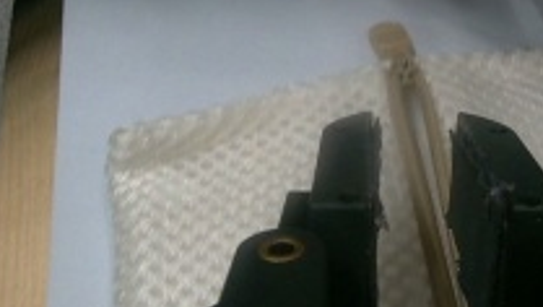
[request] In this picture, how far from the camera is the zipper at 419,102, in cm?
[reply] ~14.4 cm.
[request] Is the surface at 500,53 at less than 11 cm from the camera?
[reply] No.
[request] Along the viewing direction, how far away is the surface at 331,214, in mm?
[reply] ~74 mm.
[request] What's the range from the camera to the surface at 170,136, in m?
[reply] ~0.149 m.
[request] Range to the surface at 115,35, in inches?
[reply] ~7.0 in.
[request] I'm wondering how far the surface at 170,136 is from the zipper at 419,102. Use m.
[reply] ~0.065 m.
